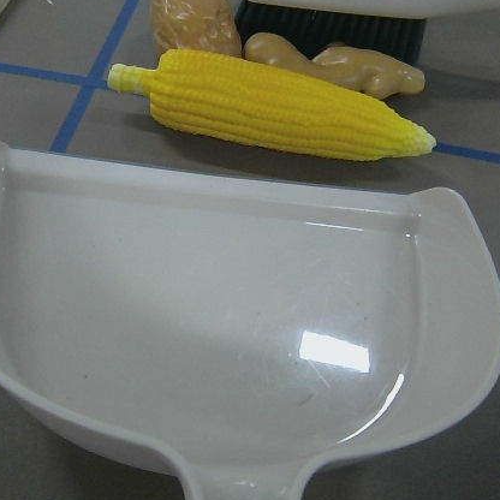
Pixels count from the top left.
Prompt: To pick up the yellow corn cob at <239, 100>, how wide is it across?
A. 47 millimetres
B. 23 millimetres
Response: A

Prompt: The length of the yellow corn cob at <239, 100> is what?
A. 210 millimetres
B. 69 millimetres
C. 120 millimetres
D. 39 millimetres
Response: A

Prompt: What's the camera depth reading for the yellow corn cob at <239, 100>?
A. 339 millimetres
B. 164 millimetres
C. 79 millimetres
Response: A

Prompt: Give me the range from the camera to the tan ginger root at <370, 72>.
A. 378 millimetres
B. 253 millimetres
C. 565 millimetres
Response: A

